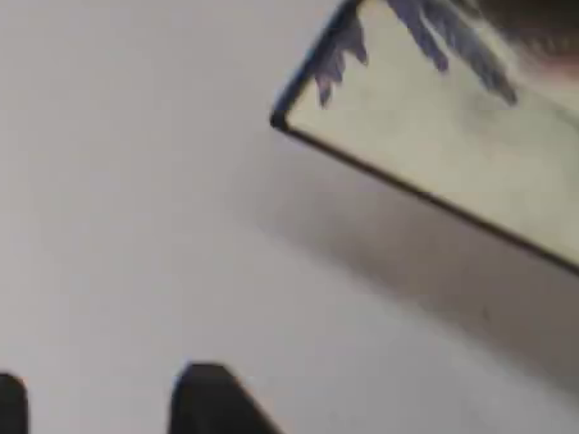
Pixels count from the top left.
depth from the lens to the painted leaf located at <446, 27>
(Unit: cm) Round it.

24 cm

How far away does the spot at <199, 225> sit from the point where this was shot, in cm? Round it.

30 cm

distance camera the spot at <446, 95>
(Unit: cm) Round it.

23 cm

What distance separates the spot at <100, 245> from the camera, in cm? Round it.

29 cm

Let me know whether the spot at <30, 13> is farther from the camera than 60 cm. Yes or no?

no

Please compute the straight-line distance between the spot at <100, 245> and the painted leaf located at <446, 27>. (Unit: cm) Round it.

11 cm

